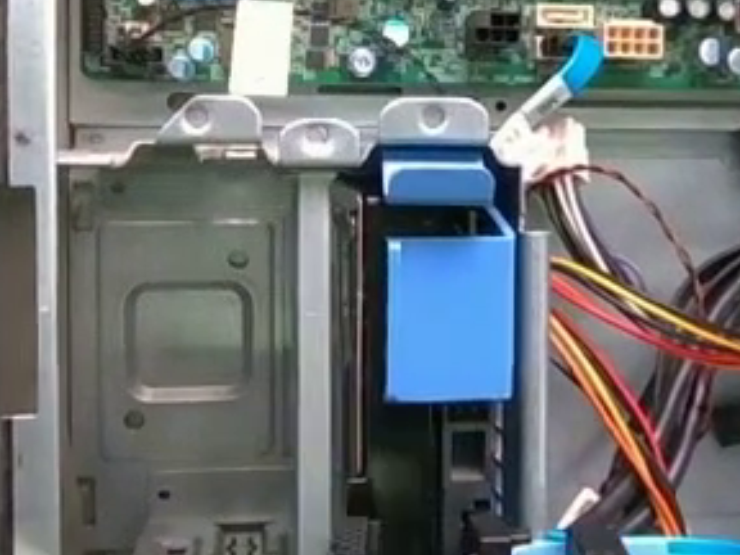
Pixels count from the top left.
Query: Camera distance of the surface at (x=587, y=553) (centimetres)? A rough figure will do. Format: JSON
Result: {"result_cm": 14}
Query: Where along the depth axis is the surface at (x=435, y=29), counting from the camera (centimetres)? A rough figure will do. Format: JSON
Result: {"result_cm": 29}
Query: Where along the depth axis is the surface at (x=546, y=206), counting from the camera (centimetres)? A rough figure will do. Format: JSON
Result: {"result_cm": 30}
